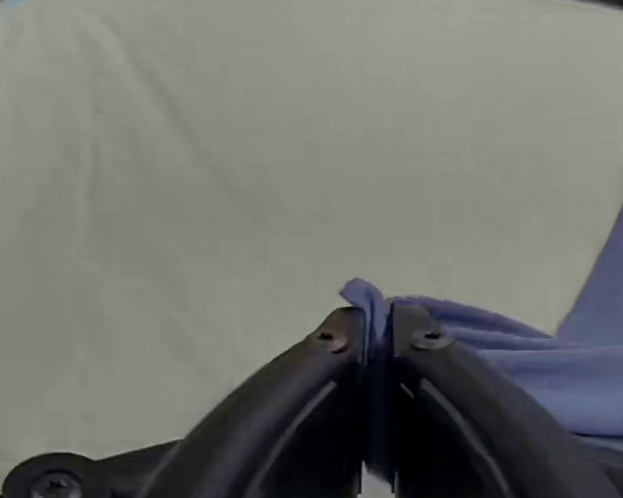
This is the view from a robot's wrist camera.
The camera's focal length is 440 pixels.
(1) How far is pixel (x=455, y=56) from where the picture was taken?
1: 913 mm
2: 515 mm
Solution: 2
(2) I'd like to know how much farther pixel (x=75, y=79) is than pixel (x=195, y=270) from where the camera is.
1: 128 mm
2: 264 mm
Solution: 1
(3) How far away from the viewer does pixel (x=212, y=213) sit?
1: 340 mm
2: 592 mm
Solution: 1
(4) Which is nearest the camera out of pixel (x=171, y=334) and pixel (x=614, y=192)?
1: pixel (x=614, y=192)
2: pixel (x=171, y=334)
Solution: 2
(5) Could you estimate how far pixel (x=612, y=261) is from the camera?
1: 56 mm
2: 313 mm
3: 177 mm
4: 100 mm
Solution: 2
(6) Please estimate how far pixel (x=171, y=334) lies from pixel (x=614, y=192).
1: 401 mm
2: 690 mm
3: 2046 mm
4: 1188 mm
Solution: 1
